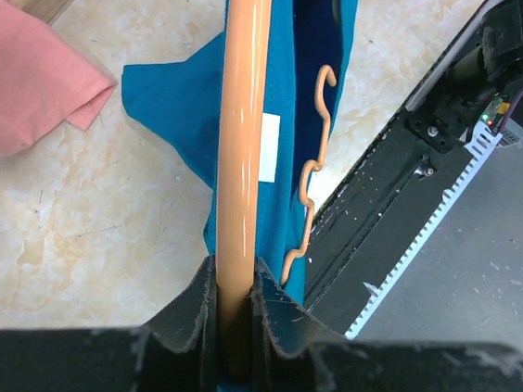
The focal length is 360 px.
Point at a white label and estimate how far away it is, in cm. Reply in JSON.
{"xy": [270, 126], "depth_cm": 13.1}
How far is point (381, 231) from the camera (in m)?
0.469
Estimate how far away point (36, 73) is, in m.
0.417
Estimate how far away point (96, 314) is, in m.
0.445
